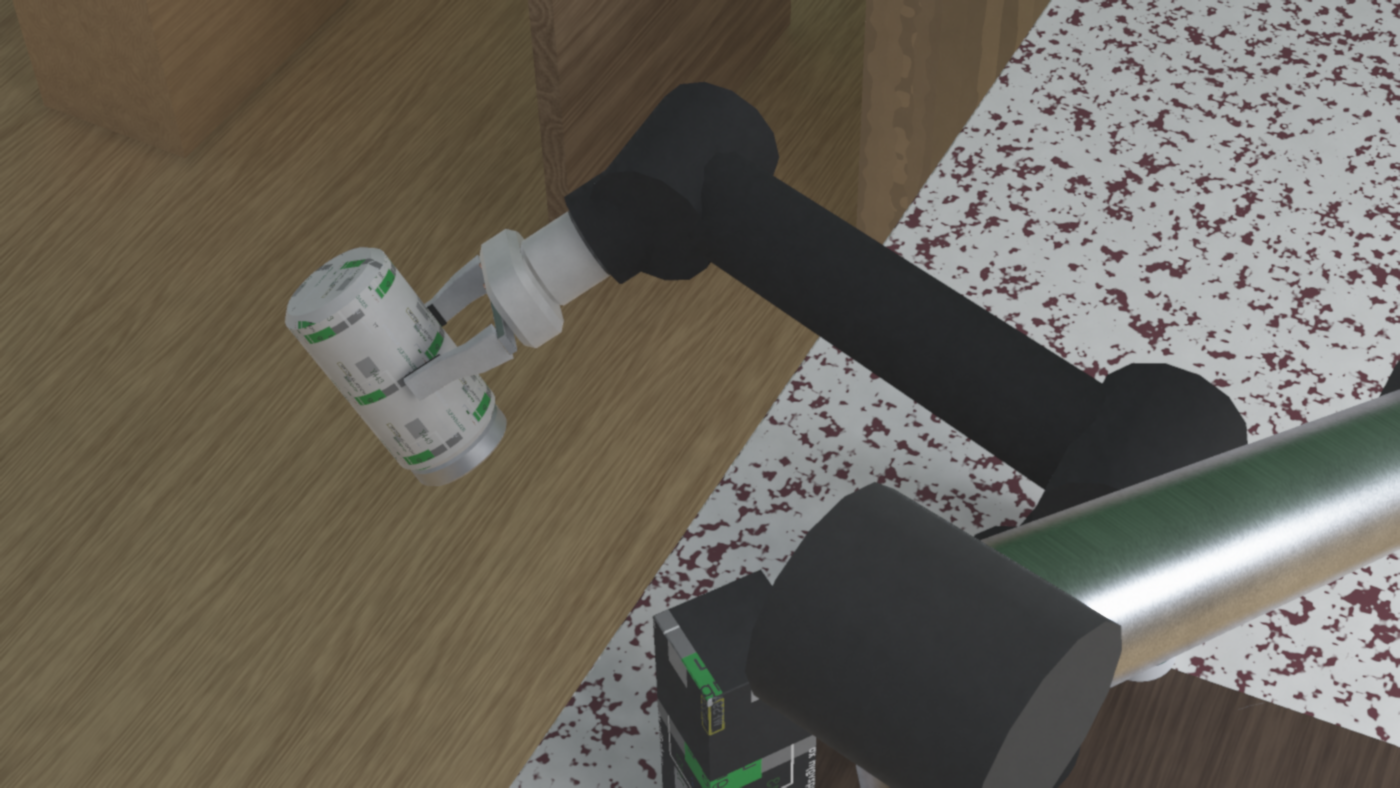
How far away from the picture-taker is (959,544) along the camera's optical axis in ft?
2.270

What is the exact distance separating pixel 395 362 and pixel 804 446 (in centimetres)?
33.0

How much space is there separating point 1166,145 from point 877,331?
2.025ft

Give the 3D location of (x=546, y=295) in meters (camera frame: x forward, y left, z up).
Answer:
(1.428, 0.097, 0.062)

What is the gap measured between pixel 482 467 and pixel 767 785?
1214 millimetres

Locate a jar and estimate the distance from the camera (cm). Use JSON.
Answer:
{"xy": [376, 356], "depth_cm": 141.3}

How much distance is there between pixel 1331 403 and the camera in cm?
162.3

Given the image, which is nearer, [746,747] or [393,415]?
[746,747]

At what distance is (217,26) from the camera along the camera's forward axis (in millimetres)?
2807

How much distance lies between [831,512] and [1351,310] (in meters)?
1.092

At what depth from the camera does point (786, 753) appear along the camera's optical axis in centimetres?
130.2

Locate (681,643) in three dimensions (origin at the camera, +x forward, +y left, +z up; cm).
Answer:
(125.0, 1.0, -13.8)

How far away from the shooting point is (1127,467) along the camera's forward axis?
1158mm

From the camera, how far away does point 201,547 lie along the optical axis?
2.420 m

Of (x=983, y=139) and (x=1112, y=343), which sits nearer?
(x=1112, y=343)

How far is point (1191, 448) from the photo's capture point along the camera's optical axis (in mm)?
1174

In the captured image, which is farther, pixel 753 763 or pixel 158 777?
pixel 158 777

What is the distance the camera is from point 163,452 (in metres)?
2.513
